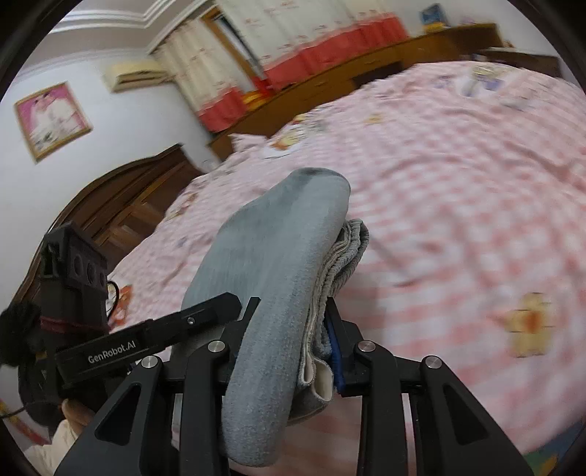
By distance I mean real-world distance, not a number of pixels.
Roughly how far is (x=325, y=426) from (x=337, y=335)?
0.421 feet

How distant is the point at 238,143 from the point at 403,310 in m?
1.25

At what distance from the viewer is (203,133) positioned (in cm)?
227.6

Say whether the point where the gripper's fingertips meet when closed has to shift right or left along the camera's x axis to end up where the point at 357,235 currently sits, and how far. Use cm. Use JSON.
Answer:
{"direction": "right", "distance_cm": 3.4}

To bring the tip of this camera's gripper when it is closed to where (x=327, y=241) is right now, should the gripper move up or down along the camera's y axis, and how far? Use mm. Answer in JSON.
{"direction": "up", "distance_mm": 39}

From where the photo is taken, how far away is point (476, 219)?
17.5 cm

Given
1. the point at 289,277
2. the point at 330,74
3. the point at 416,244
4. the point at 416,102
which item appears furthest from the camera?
the point at 330,74

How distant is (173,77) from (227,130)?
3.609 feet

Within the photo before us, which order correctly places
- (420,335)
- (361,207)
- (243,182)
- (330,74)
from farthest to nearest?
1. (330,74)
2. (243,182)
3. (361,207)
4. (420,335)

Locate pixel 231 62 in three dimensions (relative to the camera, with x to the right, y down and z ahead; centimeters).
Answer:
(-74.3, -218.2, 193.0)

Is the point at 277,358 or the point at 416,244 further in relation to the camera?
the point at 416,244

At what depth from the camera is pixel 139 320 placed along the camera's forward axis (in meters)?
0.48

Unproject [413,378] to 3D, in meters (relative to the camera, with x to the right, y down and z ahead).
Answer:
(0.042, 0.046, 0.060)

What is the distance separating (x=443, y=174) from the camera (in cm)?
25.6

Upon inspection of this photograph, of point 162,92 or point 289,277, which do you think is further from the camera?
point 162,92

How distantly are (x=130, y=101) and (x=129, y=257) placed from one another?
1.69 meters

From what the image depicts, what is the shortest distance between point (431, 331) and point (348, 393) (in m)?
0.12

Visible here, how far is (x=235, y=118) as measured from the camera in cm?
213.6

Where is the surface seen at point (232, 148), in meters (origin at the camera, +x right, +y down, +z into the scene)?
(-0.688, -1.087, 2.290)

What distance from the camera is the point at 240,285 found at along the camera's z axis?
0.465 ft

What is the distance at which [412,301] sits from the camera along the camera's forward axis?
17.8cm

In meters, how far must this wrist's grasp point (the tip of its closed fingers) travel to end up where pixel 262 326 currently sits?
0.06

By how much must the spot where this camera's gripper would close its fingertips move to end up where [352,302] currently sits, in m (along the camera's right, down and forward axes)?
(0.059, 0.021, 0.090)

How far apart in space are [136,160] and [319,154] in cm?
155.6

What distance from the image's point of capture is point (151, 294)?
0.57 meters

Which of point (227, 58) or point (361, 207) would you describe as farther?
point (227, 58)

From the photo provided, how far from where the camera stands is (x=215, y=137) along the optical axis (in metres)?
2.25
